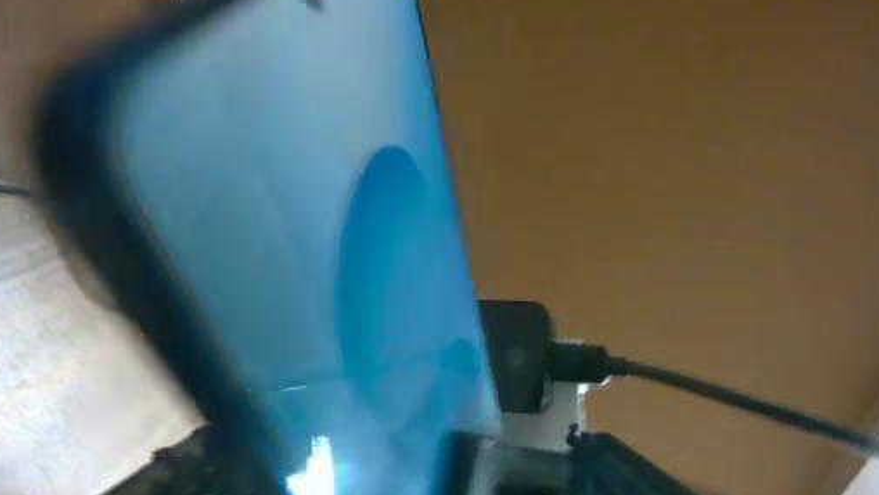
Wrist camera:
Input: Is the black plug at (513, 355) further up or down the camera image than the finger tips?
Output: Up.
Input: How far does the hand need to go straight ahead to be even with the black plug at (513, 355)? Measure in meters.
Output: About 0.110m.
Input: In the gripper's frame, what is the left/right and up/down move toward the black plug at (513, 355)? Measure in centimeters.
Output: Right 3.7cm / down 5.7cm.
